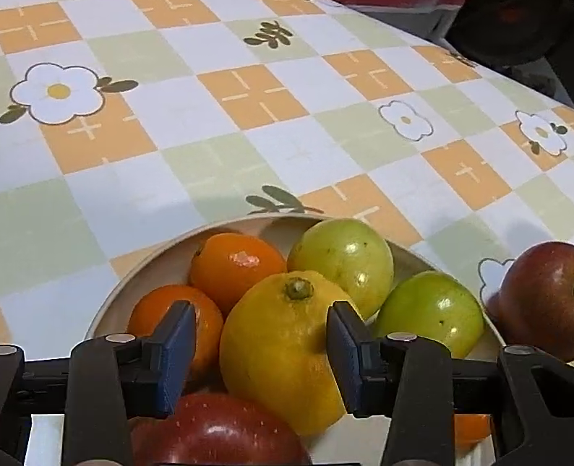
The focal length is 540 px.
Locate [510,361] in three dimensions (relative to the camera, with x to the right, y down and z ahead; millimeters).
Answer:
(42, 25, 94)

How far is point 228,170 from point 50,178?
96 millimetres

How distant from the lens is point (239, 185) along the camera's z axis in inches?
11.44

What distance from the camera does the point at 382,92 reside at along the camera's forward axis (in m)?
0.393

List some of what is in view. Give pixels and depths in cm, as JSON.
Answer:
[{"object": "checked tablecloth", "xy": [122, 131], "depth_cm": 28.6}, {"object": "dark red apple", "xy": [557, 302], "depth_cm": 24.4}, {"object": "large yellow lemon", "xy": [279, 349], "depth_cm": 17.0}, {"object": "shallow beige bowl", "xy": [152, 263], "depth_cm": 21.5}]

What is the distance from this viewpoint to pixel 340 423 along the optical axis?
0.221 metres

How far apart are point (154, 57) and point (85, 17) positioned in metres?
0.065

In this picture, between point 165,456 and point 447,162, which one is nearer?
point 165,456

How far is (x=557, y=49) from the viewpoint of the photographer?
125.6 centimetres

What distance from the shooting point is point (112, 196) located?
0.849ft

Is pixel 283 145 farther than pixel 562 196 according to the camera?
No

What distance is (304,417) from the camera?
6.83 inches

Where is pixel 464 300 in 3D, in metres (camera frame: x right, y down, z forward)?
(0.077, 0.030, 0.227)

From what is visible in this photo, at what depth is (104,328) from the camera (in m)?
0.192

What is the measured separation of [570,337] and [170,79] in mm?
276

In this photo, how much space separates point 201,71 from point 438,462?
0.314 metres

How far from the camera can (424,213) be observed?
32.4 centimetres
